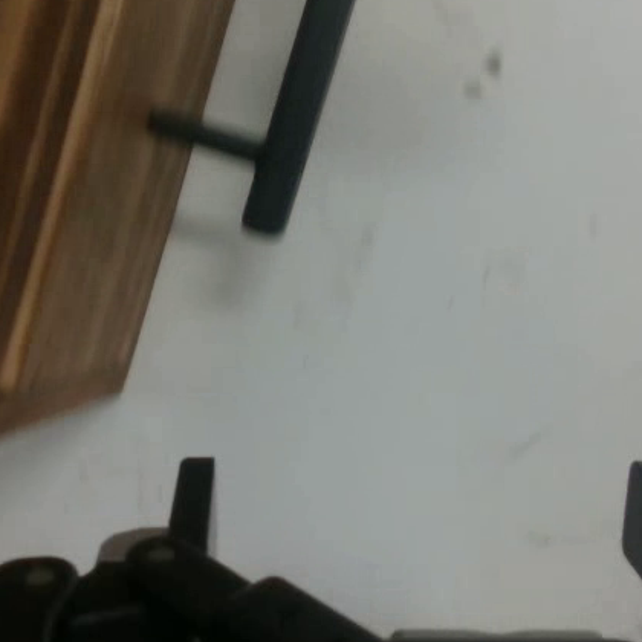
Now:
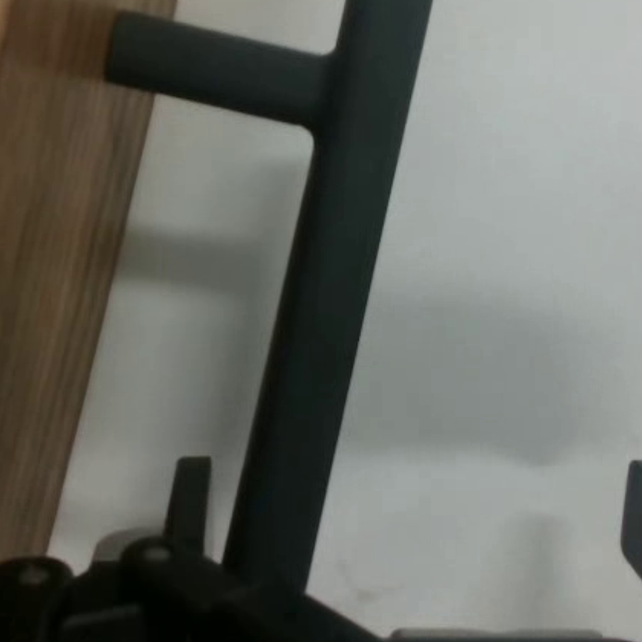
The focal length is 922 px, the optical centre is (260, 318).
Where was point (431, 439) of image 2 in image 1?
out of view
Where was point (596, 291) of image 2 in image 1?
out of view
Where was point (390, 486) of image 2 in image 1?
out of view
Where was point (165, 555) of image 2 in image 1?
on the gripper
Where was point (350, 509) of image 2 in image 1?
out of view
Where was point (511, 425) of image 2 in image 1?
out of view
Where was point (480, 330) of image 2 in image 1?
out of view
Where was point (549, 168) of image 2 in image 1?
out of view
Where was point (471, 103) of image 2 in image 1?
out of view
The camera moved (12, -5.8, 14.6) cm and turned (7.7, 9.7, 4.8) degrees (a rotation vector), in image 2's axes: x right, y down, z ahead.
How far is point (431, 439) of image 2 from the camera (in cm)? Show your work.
Same point in image 1: out of view, so can't triangulate
Depth ≈ 24.0 cm
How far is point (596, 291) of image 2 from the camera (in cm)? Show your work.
Same point in image 1: out of view, so can't triangulate
Depth ≈ 24.2 cm
